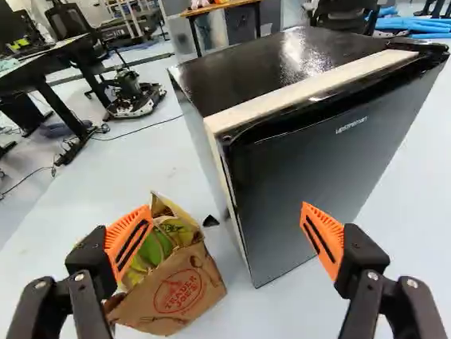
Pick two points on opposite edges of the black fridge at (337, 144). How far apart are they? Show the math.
Physical span ≈ 58.7 cm
Edges: (296, 27), (360, 208)
Span in the image = sqrt((360 - 296)^2 + (208 - 27)^2) = 192 px
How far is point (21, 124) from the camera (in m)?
2.282
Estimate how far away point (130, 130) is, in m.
1.863
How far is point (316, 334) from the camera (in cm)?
64.8
